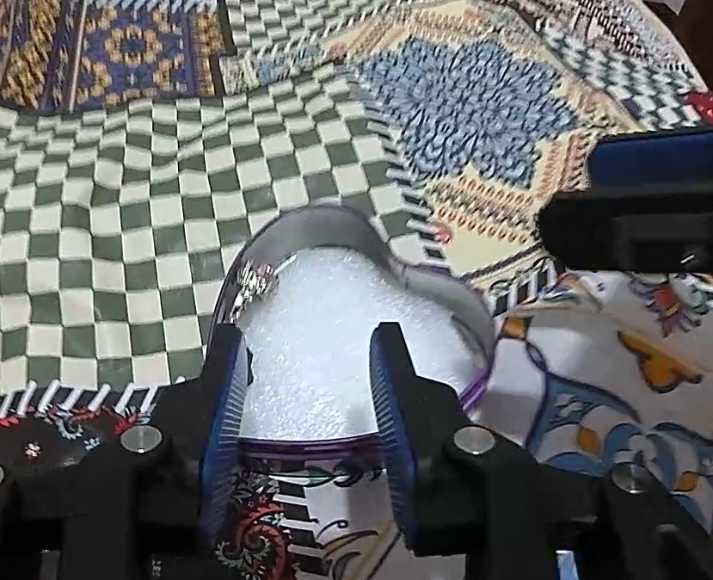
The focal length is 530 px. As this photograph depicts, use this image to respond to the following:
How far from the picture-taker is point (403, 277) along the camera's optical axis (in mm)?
201

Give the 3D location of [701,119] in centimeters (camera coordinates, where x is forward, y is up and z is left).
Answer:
(32.5, 11.6, -26.6)

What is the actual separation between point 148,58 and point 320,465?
29.7 cm

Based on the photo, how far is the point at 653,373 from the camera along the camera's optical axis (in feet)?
0.582

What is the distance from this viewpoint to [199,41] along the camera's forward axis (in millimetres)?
346

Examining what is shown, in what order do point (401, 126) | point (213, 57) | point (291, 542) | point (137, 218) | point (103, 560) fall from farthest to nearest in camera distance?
1. point (213, 57)
2. point (401, 126)
3. point (137, 218)
4. point (291, 542)
5. point (103, 560)

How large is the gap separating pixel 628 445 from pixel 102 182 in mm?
250

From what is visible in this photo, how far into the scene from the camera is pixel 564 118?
0.878 ft

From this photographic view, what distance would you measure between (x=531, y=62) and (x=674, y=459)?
248 millimetres

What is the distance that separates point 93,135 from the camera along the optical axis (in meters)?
0.256

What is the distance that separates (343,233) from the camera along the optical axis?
0.207m

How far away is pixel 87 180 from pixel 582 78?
1.062 feet

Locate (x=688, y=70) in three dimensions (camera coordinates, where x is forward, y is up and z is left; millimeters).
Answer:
(463, 222, -374)

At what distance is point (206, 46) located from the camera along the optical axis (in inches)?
13.59

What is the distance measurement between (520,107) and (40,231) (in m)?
0.260

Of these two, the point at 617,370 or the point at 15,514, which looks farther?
the point at 617,370

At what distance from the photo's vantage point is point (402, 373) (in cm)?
10.3

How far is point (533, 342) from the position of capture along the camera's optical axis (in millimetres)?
195

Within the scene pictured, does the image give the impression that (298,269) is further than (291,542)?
Yes

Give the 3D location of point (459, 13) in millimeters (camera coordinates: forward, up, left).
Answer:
(337, 195, -78)

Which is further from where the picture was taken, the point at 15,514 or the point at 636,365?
the point at 636,365

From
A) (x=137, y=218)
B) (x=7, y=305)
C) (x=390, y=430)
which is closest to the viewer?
(x=390, y=430)

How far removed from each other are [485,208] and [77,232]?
19.0 centimetres
